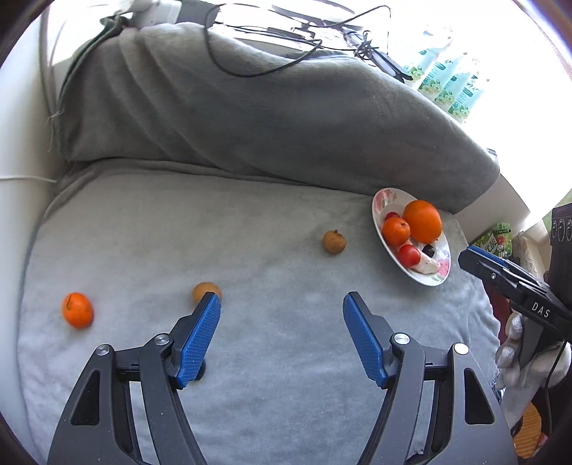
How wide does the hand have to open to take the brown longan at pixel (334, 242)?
approximately 3.1 cm

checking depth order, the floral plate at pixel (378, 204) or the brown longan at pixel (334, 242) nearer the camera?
the brown longan

